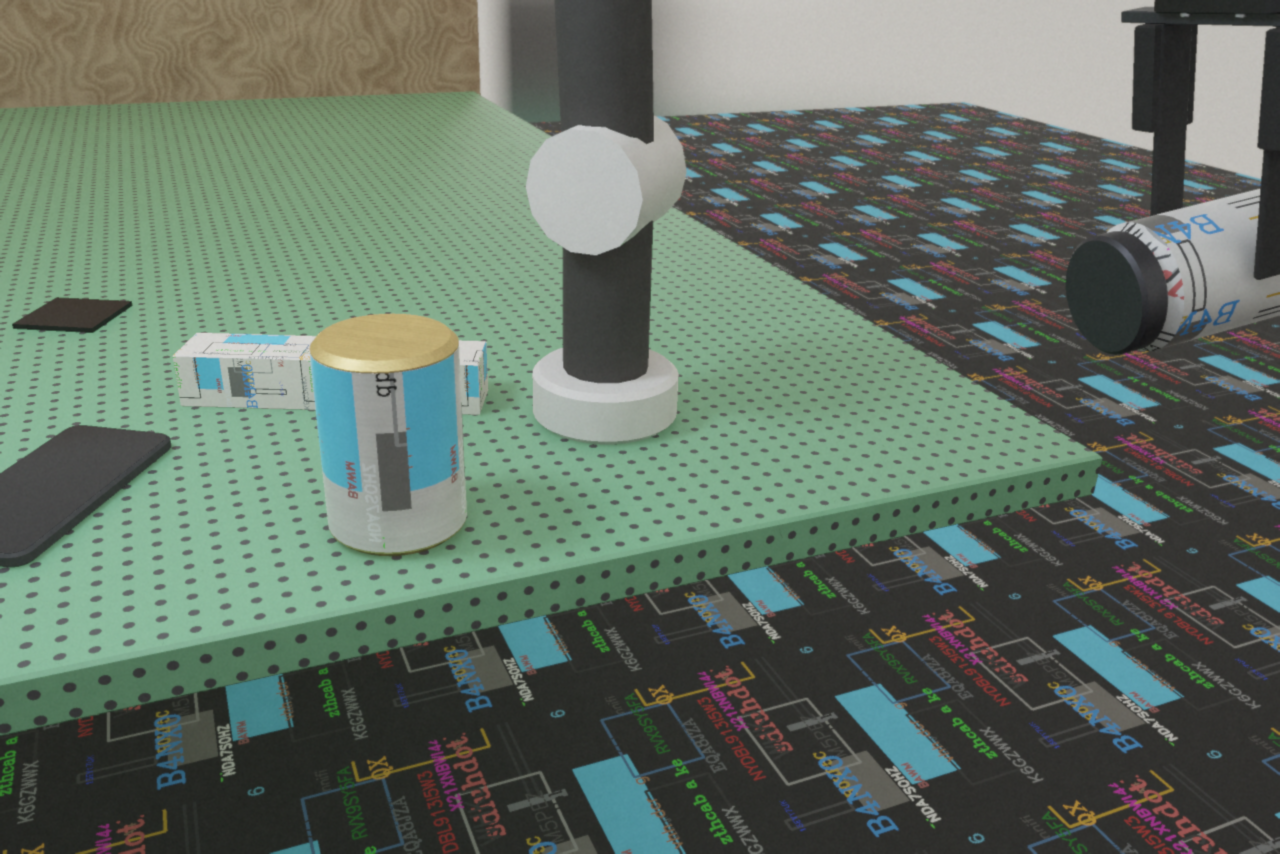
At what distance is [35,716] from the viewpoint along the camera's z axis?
19.16 inches

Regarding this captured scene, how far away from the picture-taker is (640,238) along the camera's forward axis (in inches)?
26.10

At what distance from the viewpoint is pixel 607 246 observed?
64.2 centimetres

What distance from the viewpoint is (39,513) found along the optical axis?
0.584m

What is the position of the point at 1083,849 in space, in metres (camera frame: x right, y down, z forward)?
(0.516, 0.492, 1.276)

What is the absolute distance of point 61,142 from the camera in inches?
57.20

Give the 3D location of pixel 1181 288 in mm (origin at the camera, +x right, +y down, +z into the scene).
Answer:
(259, -66, 525)

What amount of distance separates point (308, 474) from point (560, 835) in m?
0.773

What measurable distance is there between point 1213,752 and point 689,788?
0.693 m

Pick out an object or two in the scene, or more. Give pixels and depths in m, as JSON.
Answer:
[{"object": "phone", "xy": [68, 484], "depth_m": 0.613}, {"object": "tile", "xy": [73, 315], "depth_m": 0.863}]

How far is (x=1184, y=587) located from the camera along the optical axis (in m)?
1.781

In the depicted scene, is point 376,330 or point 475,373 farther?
point 475,373

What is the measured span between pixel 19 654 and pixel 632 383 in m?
0.366

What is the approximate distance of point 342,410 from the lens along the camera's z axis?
53.4 centimetres

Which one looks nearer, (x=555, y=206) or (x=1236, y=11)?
(x=1236, y=11)

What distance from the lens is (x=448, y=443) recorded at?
0.560 meters

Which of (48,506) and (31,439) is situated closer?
(48,506)

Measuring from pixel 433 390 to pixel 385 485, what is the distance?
0.179 ft
